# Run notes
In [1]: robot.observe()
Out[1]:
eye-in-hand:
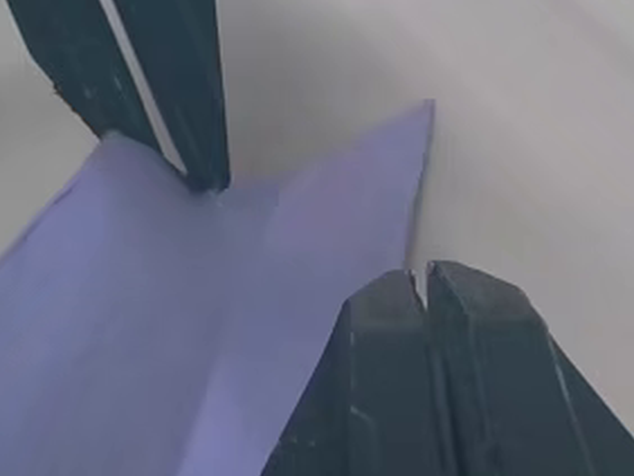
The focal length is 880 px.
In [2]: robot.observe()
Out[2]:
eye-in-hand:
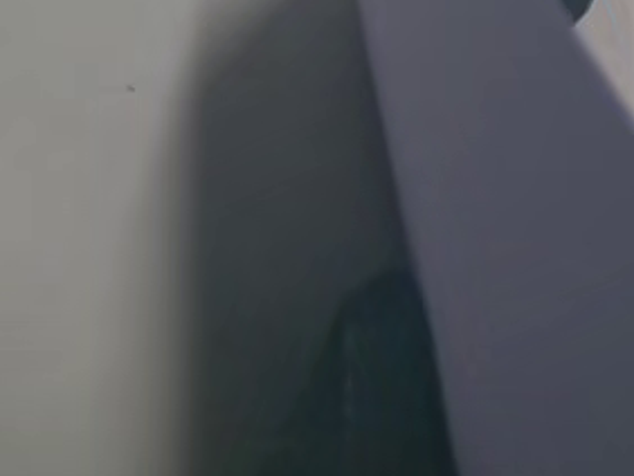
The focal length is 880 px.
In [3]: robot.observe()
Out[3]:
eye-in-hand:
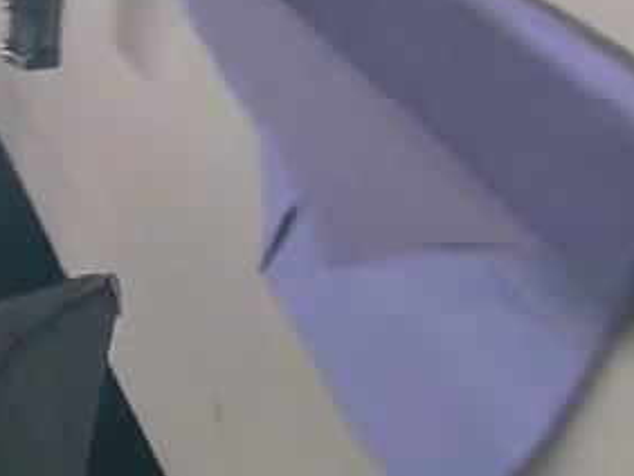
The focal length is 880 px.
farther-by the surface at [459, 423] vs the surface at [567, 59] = 24 millimeters
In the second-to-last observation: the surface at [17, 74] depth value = 86 millimeters
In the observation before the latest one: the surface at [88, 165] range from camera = 87 millimeters
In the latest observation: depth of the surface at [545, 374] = 132 millimeters
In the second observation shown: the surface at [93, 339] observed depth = 81 millimeters
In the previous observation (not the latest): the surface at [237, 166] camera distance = 100 millimeters
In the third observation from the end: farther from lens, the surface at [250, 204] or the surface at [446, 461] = the surface at [250, 204]
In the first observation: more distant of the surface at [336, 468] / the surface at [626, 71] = the surface at [626, 71]
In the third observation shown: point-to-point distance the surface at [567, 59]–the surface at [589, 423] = 52 millimeters
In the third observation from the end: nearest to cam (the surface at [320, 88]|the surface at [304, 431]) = the surface at [304, 431]
